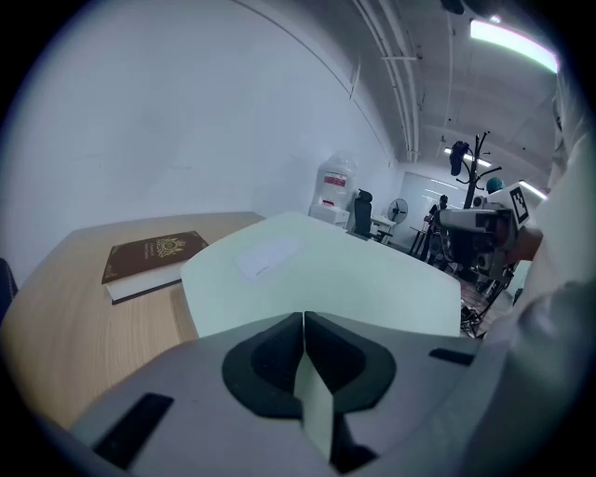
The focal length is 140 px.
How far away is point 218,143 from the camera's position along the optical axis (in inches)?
22.62

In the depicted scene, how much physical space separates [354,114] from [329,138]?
64.3 cm

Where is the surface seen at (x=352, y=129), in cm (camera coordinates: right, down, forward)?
(61.0, -131.1, 133.4)

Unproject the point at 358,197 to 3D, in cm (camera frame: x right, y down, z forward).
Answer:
(82.8, -61.7, 185.1)

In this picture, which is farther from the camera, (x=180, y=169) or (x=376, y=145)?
(x=376, y=145)

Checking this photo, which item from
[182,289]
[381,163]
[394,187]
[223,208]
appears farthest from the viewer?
[394,187]

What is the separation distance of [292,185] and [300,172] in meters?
0.128

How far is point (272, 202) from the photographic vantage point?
98.3cm

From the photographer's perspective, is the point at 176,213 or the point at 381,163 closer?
the point at 176,213

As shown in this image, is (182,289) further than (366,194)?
No

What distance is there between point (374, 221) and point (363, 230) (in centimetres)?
65.9

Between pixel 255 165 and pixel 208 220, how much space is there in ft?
1.472

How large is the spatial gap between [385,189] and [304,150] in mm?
3063

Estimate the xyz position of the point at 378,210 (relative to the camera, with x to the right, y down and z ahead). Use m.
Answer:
(1.973, -0.773, 3.238)

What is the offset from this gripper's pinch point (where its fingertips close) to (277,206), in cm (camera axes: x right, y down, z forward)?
(-18.3, -31.1, 91.6)

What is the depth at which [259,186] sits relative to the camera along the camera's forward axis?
0.861 m

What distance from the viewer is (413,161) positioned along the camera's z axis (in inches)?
129.63

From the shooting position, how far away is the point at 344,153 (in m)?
1.078

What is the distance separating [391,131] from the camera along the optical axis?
2331mm

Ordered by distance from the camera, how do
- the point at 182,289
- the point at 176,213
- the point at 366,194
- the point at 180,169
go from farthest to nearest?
1. the point at 366,194
2. the point at 176,213
3. the point at 180,169
4. the point at 182,289

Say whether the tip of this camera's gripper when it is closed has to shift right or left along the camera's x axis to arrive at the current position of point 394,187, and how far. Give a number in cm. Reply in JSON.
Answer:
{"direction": "right", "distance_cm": 295.5}

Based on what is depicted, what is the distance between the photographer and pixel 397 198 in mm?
3870

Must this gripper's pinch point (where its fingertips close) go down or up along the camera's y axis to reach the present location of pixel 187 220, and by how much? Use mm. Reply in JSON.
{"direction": "up", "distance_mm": 144}

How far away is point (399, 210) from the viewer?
3.652m

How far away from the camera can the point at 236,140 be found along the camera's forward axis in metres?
0.632

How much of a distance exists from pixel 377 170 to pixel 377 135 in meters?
0.672

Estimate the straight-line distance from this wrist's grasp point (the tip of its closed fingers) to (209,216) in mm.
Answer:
719
